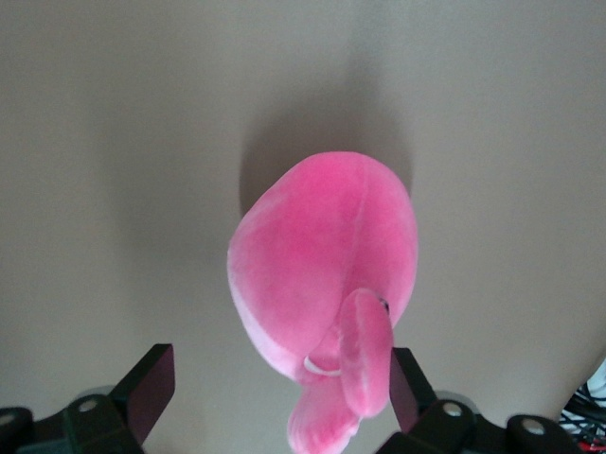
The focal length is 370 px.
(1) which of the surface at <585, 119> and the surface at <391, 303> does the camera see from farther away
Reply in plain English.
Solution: Comparing the surface at <391, 303> and the surface at <585, 119>, the more distant object is the surface at <585, 119>.
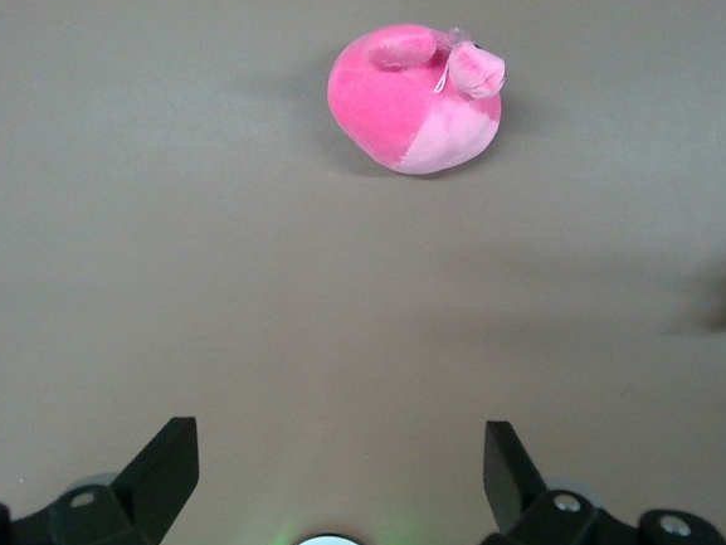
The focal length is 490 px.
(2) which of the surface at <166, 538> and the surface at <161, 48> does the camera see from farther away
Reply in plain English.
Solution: Comparing the surface at <161, 48> and the surface at <166, 538>, the more distant object is the surface at <166, 538>.
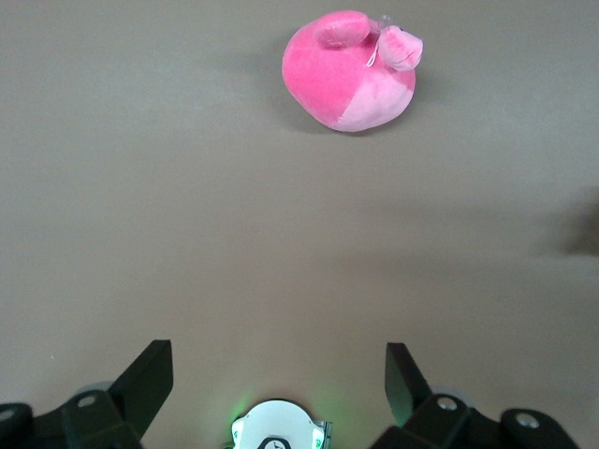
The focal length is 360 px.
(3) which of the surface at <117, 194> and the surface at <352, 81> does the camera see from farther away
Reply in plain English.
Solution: Comparing the surface at <352, 81> and the surface at <117, 194>, the more distant object is the surface at <117, 194>.
